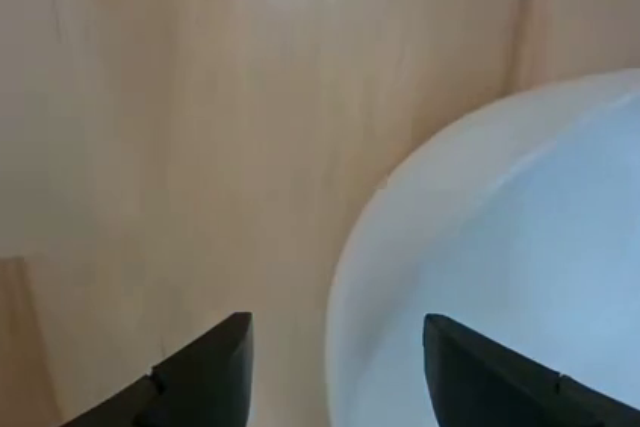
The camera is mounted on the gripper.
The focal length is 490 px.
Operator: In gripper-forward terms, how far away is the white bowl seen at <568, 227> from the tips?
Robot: 57 millimeters
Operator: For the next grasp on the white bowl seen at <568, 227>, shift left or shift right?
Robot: Right
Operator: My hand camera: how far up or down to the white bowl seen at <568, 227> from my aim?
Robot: Up 7 millimeters
